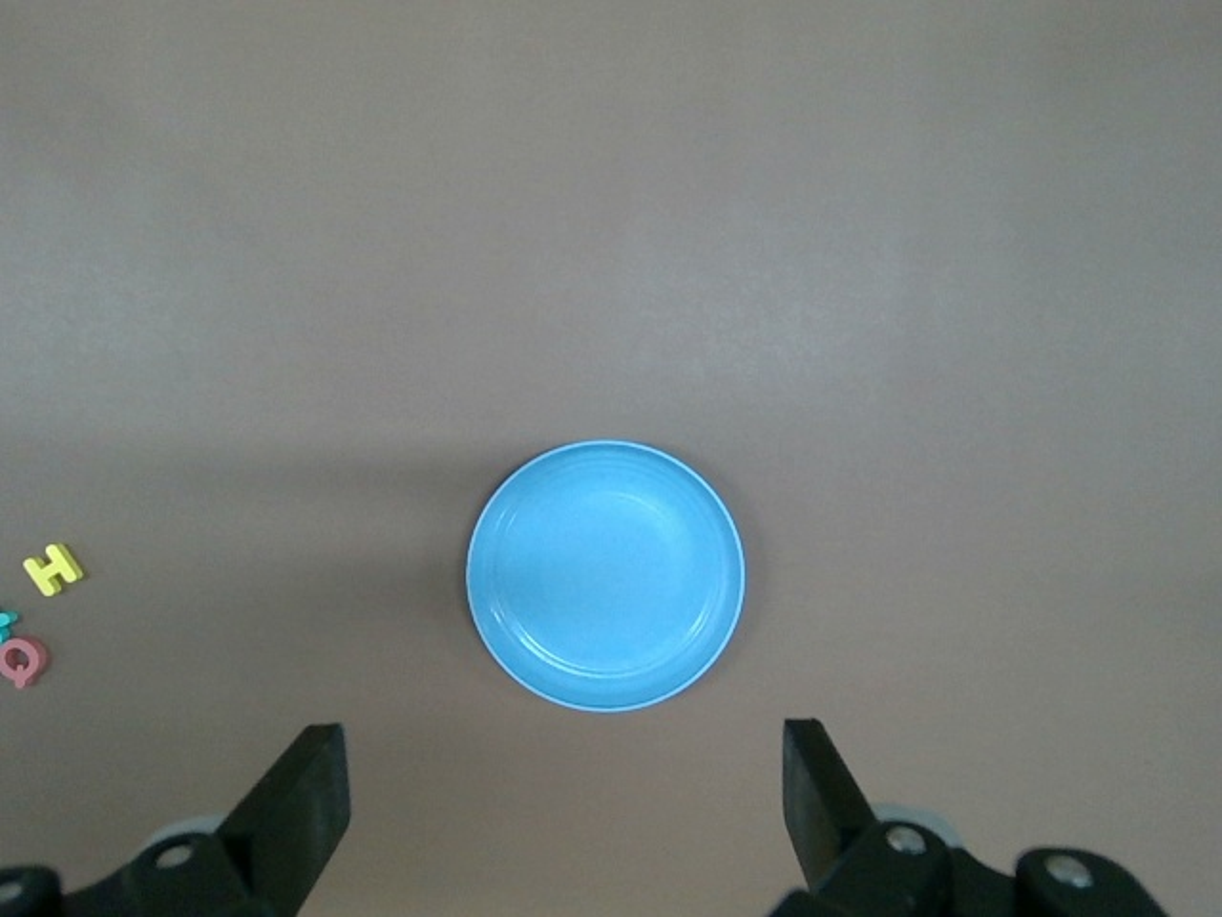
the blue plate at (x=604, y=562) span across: 195 mm.
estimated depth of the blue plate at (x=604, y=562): 542 mm.
